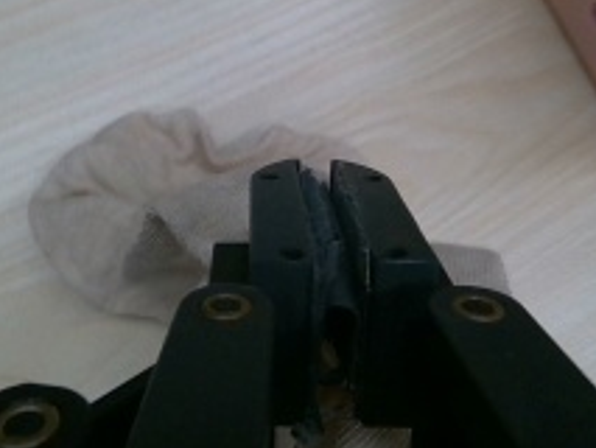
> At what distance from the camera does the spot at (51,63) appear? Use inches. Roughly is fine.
8
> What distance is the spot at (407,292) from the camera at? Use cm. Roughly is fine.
8
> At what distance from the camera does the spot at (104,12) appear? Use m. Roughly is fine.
0.21
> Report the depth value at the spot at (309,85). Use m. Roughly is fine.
0.22
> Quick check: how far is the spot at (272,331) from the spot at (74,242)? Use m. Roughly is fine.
0.15
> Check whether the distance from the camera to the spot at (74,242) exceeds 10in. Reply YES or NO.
NO
